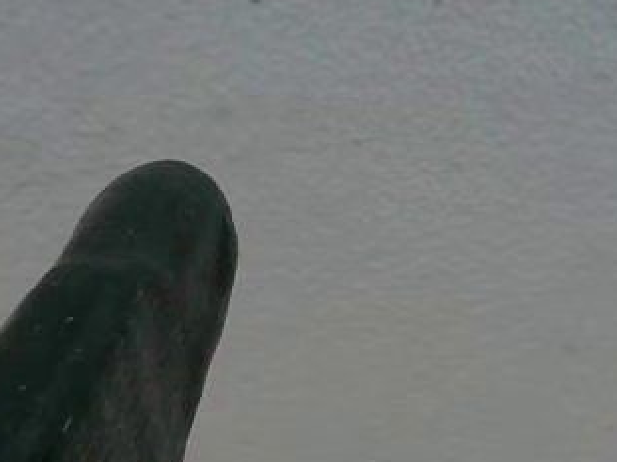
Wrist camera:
[INFO] how much farther the spot at pixel column 433, row 258 is than the spot at pixel column 270, row 106: 3.8 cm.
[INFO] how much farther the spot at pixel column 48, row 197 is than the spot at pixel column 90, row 250: 13.0 cm.
[INFO] how much farther the spot at pixel column 282, row 159 is than the spot at pixel column 110, row 14: 2.8 cm.
[INFO] the spot at pixel column 70, row 173 z distance from camera: 20.9 cm.
[INFO] direct distance the spot at pixel column 48, row 197–the spot at pixel column 70, row 173: 0.9 cm.
